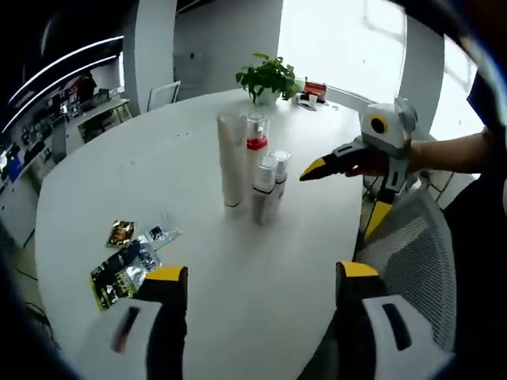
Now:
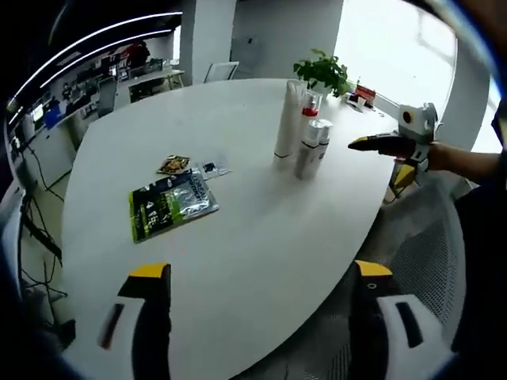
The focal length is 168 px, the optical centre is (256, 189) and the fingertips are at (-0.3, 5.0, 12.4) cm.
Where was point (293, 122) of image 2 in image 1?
[237, 165]
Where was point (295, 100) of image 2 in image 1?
[234, 136]
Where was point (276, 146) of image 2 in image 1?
[224, 194]
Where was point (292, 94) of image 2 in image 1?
[228, 130]
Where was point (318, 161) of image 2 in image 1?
[278, 200]
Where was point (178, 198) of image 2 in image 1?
[133, 279]
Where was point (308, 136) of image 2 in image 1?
[260, 180]
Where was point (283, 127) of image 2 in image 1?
[226, 173]
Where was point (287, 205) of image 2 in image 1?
[253, 260]
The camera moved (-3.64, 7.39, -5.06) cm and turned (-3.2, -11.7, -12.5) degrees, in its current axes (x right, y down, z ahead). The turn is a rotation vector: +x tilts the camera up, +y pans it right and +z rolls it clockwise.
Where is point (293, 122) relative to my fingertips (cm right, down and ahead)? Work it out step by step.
Match in image 1: (237, 165)
Lens distortion: too large to triangulate
Depth ≈ 28.3 cm
Right of the camera ≈ 6.7 cm
Down from the camera ≈ -12.2 cm
From the fingertips = (right, down, depth) - fingertips = (6.7, -12.2, 28.3) - (-0.3, 5.0, 12.4) = (7.0, -17.2, 15.9) cm
Would the fingertips close on that exact spot? no
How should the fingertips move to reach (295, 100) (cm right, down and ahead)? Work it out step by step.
Match in image 1: (234, 136)
Lens distortion: too large to triangulate
Depth ≈ 25.3 cm
Right of the camera ≈ 6.7 cm
Down from the camera ≈ -15.3 cm
From the fingertips = (right, down, depth) - fingertips = (6.7, -15.3, 25.3) - (-0.3, 5.0, 12.4) = (7.0, -20.3, 12.9) cm
Would the fingertips close on that exact spot? no
